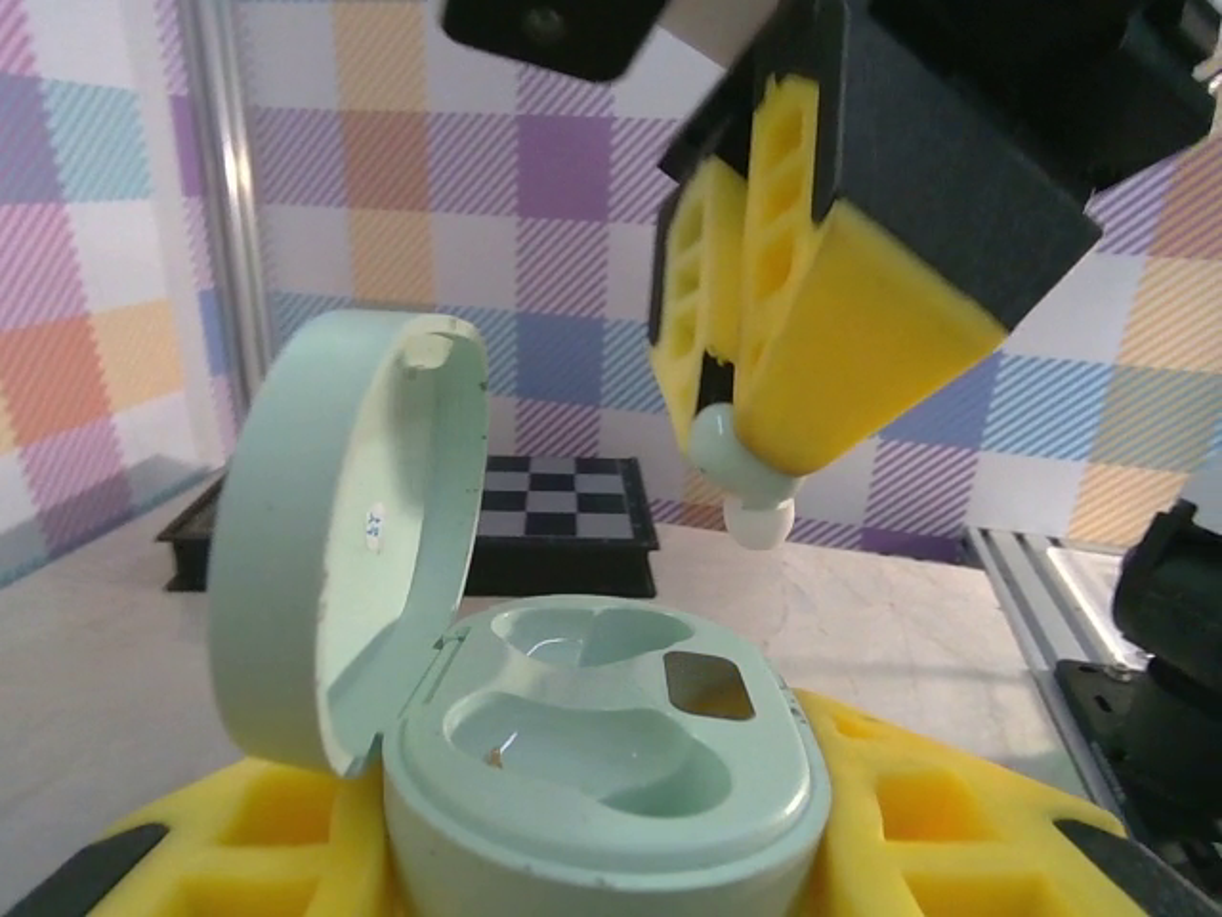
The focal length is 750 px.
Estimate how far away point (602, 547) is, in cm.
54.4
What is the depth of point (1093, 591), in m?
0.59
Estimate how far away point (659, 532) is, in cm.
65.9
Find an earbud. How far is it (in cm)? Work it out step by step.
Position in the image: (736, 461)
Endpoints: (691, 428), (790, 532)
Apparent size = sqrt((790 - 691)^2 + (532 - 428)^2) = 144 px
Actual size: about 2.6 cm
Distance from the camera = focal length * actual size / apparent size = 750 * 2.6 / 144 = 13.5 cm
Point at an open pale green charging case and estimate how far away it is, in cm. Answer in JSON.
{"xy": [608, 747], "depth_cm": 6.9}
